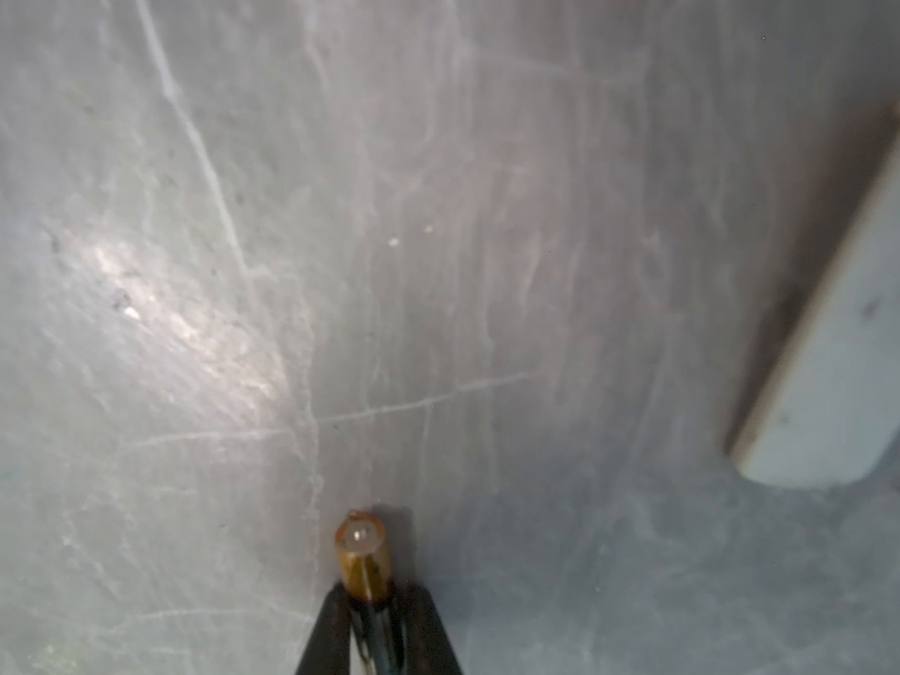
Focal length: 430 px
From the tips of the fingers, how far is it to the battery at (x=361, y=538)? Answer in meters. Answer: About 0.020 m
